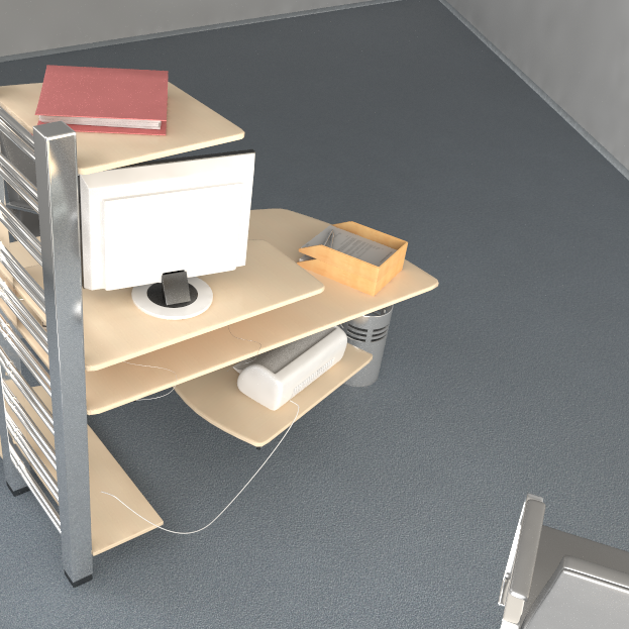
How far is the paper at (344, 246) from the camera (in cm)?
316.5
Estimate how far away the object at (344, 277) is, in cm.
318.9
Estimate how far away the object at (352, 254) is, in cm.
315.5
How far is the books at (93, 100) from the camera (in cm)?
230.2
